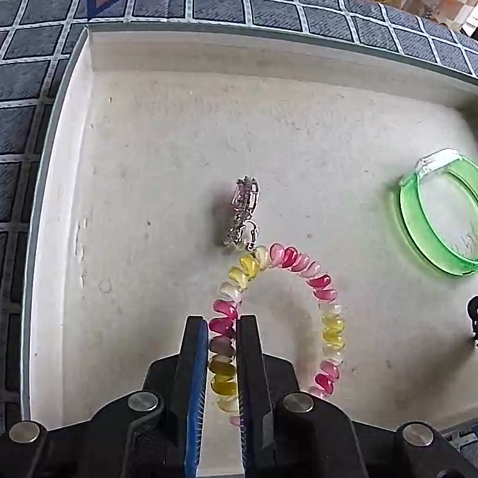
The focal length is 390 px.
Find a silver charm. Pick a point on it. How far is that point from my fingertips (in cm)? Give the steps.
Where the fingertips would meet: pixel (221, 329), depth ~ 13.1 cm
Silver charm: pixel (241, 234), depth ~ 16.8 cm
Ahead = object depth - fingertip depth = 16.8 - 13.1 = 3.7 cm
Right of the fingertips ~ 0.8 cm
Down from the fingertips ~ -3.2 cm
Distance = sqrt(ahead**2 + right**2 + down**2) = sqrt(3.7**2 + 0.8**2 + (-3.2)**2) = 5.0 cm
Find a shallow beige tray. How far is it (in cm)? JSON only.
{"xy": [161, 119], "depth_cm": 19.7}
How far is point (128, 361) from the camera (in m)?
0.146
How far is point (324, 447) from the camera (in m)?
0.063
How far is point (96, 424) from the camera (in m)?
0.067
